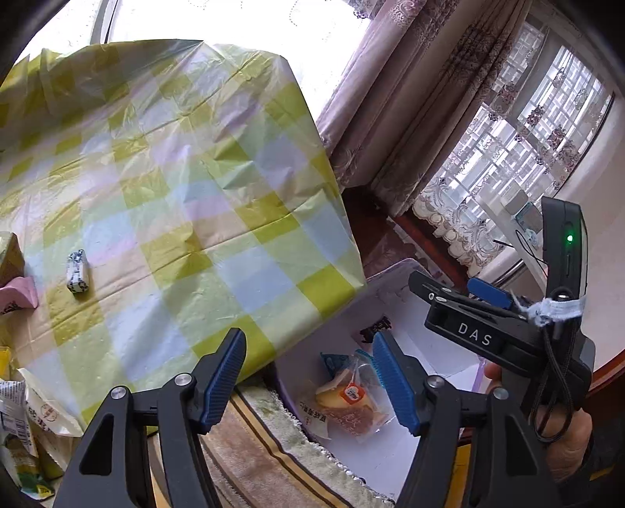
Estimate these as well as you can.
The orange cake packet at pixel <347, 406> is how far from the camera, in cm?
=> 25.2 cm
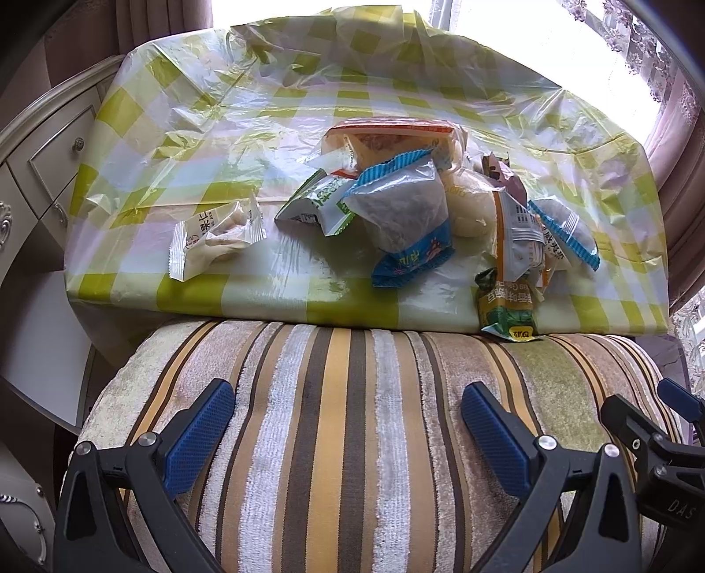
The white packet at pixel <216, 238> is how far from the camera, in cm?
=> 16.1 cm
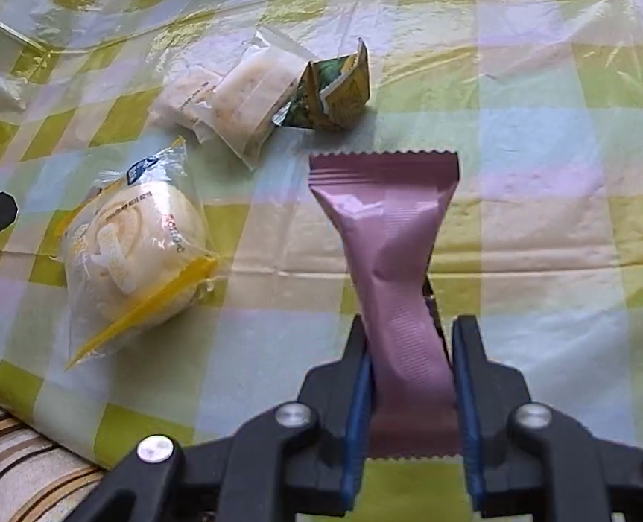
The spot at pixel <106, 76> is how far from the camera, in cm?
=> 37.3 cm
